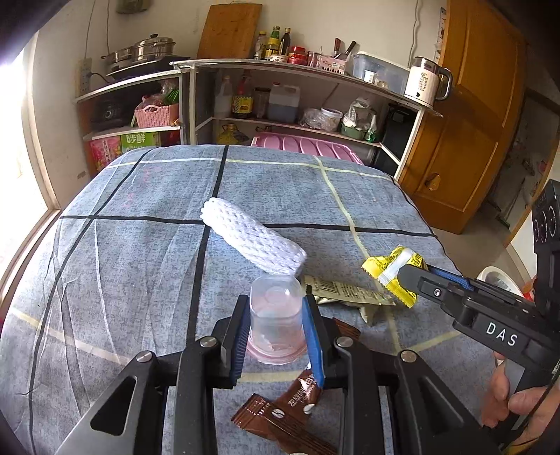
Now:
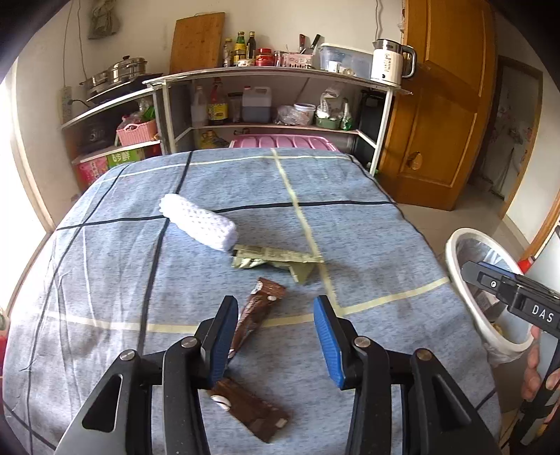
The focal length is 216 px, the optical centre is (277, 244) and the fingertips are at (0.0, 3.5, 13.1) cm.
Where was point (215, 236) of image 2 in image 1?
[283, 266]
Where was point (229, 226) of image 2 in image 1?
[300, 254]
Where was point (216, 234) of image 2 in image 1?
[284, 263]
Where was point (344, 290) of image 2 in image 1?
[405, 331]
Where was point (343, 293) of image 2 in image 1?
[404, 334]
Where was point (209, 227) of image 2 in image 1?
[274, 252]
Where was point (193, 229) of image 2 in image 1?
[250, 250]
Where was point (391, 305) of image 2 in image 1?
[441, 345]
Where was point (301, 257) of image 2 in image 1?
[374, 297]
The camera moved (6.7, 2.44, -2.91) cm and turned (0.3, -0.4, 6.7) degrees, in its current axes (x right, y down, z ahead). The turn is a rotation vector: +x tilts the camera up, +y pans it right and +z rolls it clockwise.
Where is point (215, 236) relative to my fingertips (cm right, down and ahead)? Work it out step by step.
Match in image 1: (283, 266)
Lens distortion: small
Corrected for the turn = (283, 266) rotated by (-0.3, 0.4, -6.7) degrees = (287, 266)
Shift in x = 287 - 215 = 72 px
Pixels from centre = 287 - 277 = 10 px
Depth = (focal length * move right - pixels from centre * move ahead) / shift = (216 * 6.7 - 10 * (-2.91)) / 72 = (1447.2 - (-29.1)) / 72 = 1476.3 / 72 = 20.5 cm
Right of the camera: about -6.1 cm
Down from the camera: about -0.8 cm
From the fingertips = (right, down, depth) - fingertips = (-6.1, -0.8, 20.5) - (0.0, 3.5, 13.1) = (-6.1, -4.3, 7.4) cm
Between the fingers? no
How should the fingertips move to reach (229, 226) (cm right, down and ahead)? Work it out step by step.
Match in image 1: (300, 254)
Lens distortion: small
Corrected for the turn = (300, 254) rotated by (-0.3, 0.4, -6.7) degrees = (303, 252)
Shift in x = 303 - 229 = 74 px
Pixels from centre = 303 - 277 = 26 px
Depth = (focal length * move right - pixels from centre * move ahead) / shift = (216 * 6.7 - 26 * (-2.91)) / 74 = (1447.2 - (-75.66)) / 74 = 1522.86 / 74 = 20.6 cm
Right of the camera = (x - centre x) * depth / focal length = (229 - 277) * 20.6 / 216 = -4.6 cm
Down from the camera = (y - centre y) * depth / focal length = (226 - 244) * 20.6 / 216 = -1.7 cm
From the fingertips = (right, down, depth) - fingertips = (-4.6, -1.7, 20.6) - (0.0, 3.5, 13.1) = (-4.6, -5.2, 7.5) cm
Between the fingers? no
